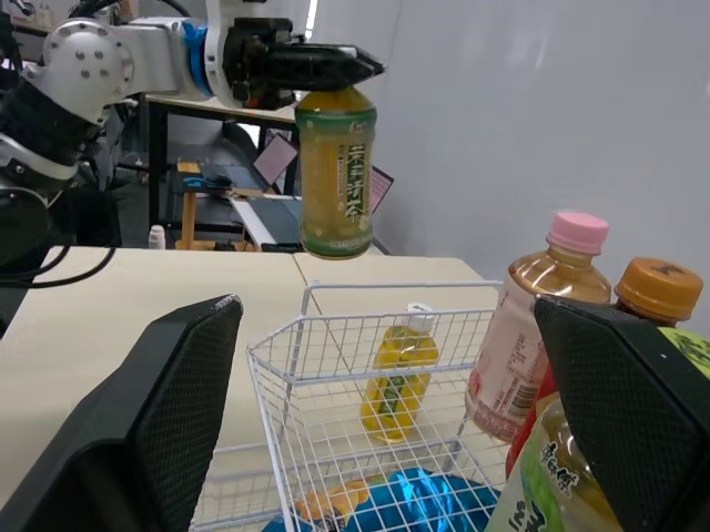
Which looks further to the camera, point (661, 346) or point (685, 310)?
point (685, 310)

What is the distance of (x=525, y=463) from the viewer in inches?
6.24

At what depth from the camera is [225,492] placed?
38.9 centimetres

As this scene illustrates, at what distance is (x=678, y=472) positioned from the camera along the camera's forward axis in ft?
0.198

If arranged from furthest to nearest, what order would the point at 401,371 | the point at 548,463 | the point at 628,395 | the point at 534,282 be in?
the point at 401,371
the point at 534,282
the point at 548,463
the point at 628,395

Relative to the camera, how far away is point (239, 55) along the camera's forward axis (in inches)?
11.93

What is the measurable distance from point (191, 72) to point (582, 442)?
1.135 feet

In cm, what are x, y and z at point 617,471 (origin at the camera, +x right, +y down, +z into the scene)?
(4.5, 3.4, 7.3)

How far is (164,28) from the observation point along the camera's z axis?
311 millimetres

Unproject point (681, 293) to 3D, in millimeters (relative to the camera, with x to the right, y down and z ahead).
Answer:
(134, 10, 175)

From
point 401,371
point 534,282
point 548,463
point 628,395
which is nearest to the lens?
point 628,395

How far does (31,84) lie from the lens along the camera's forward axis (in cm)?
29.5

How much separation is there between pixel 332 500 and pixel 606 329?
0.854ft

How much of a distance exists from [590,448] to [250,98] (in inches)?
12.21

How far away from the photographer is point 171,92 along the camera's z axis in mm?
340

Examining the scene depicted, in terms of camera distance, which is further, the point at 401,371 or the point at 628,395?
the point at 401,371

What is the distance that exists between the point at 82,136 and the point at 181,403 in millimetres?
331

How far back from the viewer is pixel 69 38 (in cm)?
28.9

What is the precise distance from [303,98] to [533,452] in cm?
25.4

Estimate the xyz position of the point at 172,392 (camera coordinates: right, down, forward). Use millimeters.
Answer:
(-27, 18, 64)

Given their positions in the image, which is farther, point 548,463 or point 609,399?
point 548,463

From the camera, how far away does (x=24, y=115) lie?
0.299m

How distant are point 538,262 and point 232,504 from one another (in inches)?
12.91
